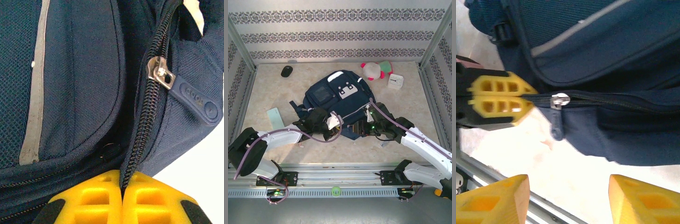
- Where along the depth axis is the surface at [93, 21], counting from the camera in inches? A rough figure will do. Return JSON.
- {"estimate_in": 5}
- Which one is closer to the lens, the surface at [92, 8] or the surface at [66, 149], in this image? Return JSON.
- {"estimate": "surface at [66, 149]"}
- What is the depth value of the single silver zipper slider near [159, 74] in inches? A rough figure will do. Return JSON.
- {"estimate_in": 3}
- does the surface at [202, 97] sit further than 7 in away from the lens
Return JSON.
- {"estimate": false}
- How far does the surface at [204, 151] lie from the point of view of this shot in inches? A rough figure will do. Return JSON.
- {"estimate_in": 7}
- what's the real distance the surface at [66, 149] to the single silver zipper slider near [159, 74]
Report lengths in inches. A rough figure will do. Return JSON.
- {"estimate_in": 2}
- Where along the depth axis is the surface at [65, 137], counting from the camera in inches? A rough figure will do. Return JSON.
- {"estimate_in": 4}
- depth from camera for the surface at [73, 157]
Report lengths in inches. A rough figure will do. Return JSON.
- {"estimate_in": 3}
